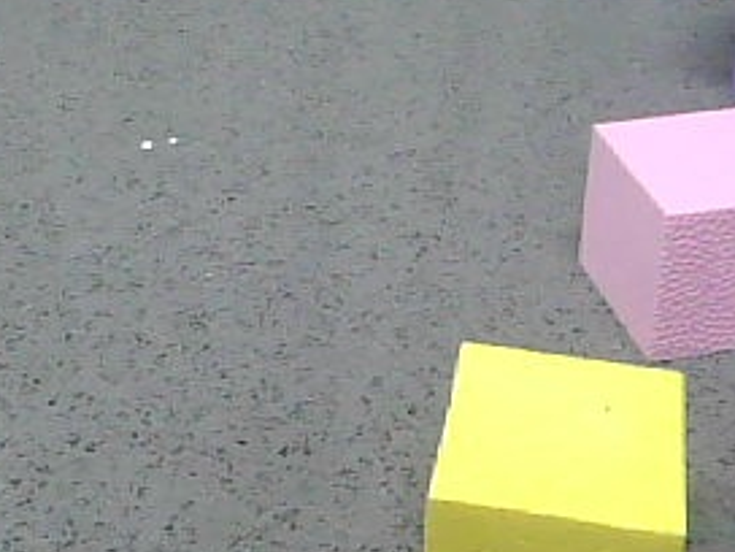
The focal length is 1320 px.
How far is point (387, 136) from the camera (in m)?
0.589
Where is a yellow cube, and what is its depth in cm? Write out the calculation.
Position in the image: (560, 483)
Edge pixels: (429, 509), (681, 545)
Apparent span = √((681 − 429)² + (545 − 509)²) = 255 px
Actual span ≈ 5.8 cm
Distance = focal length × actual span ÷ apparent span = 1320 × 5.8 ÷ 255 = 30.0 cm
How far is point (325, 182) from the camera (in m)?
0.553
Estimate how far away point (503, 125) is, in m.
0.598
